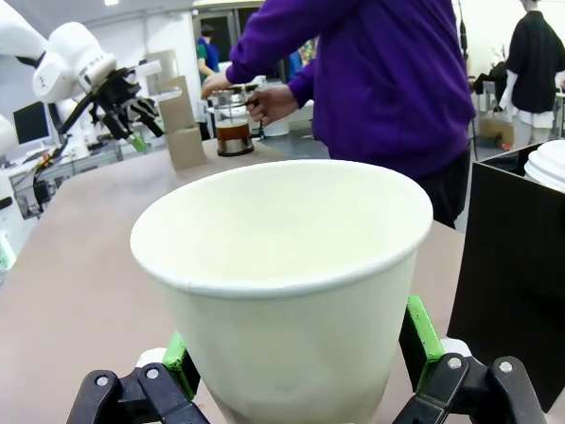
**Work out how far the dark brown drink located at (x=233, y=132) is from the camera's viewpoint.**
Roughly 85cm.

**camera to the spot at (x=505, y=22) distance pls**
Roughly 409cm.

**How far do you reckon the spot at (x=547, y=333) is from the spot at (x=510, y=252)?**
Roughly 6cm.

